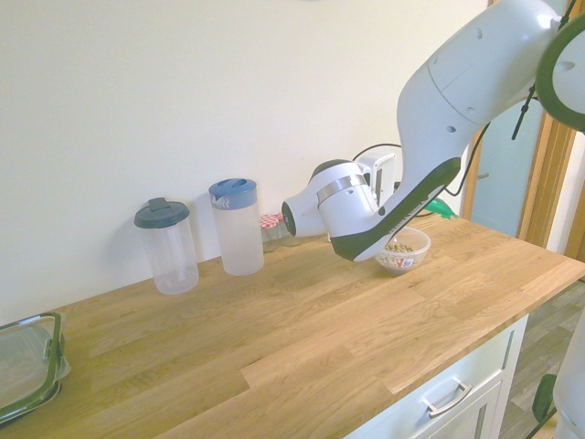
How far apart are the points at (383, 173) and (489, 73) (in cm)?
37.0
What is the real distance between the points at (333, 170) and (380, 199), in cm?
20.5
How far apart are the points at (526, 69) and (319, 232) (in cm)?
41.8
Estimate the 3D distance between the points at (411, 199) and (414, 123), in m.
0.104
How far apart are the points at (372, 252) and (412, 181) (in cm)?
15.4
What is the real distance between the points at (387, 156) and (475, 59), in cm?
34.9
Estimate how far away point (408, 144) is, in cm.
47.3
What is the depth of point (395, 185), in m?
0.788
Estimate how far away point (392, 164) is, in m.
0.750
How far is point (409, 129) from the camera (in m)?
0.463
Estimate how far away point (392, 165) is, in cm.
75.1
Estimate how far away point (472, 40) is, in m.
0.387
